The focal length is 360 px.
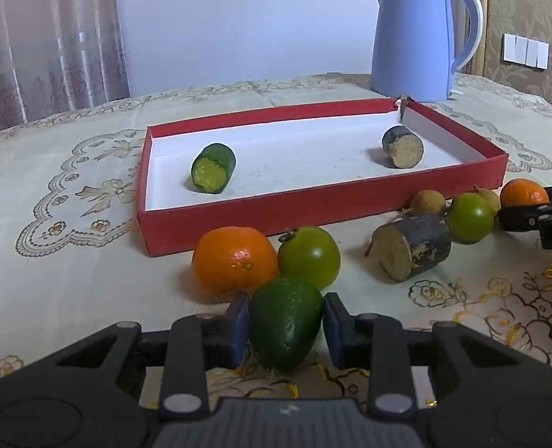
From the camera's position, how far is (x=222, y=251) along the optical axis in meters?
0.174

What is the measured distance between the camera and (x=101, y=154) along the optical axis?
1.289ft

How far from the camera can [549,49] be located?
2.621 feet

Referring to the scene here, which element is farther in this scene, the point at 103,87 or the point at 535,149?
the point at 103,87

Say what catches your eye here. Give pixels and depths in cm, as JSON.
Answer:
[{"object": "green round fruit", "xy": [310, 257], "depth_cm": 18.4}, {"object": "dark cut cylinder", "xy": [402, 147], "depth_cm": 31.7}, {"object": "shallow red tray", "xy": [251, 216], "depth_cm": 22.9}, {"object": "embroidered tablecloth", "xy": [34, 284], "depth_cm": 20.4}, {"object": "dark green avocado", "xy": [285, 322], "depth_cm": 12.9}, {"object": "green cut cylinder", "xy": [213, 168], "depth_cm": 28.3}]

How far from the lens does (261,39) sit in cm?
111.5

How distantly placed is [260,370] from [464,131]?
31.9 centimetres

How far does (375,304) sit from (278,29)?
114.1 cm

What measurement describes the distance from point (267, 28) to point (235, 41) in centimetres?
12.2

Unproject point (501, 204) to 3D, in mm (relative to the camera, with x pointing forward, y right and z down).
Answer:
(238, 173, -14)

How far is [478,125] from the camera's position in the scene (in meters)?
0.445

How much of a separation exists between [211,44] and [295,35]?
30.0cm

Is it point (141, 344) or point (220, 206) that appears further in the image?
point (220, 206)

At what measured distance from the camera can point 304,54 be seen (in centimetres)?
112.6

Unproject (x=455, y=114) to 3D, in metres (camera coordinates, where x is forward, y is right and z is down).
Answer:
(0.493, 0.280, -0.170)

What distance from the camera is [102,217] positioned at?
0.272m

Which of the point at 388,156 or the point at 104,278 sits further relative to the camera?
the point at 388,156

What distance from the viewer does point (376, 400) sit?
0.062m
